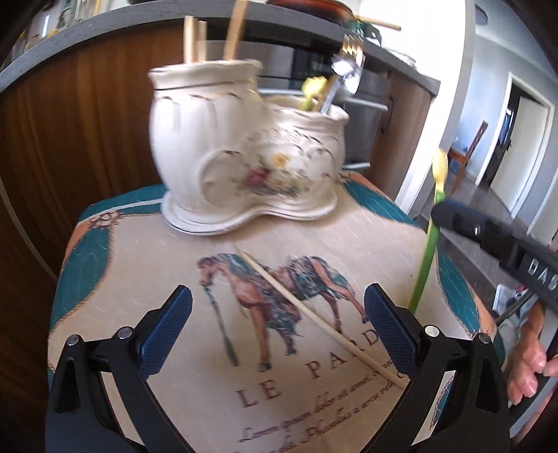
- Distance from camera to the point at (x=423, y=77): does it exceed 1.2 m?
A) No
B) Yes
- A
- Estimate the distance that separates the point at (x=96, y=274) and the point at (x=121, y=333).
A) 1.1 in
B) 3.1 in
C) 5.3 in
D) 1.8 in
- C
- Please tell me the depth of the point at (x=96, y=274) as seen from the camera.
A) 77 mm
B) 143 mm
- B
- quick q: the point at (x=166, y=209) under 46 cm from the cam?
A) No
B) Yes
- B
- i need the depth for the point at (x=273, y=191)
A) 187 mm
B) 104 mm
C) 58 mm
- A
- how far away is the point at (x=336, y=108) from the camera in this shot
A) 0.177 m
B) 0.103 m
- A
